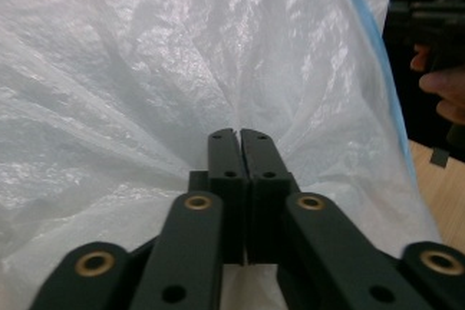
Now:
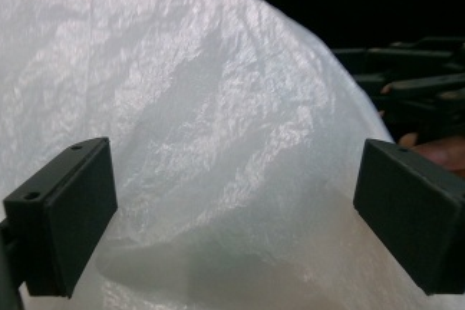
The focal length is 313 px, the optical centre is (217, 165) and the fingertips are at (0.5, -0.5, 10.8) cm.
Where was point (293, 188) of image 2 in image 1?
[355, 155]
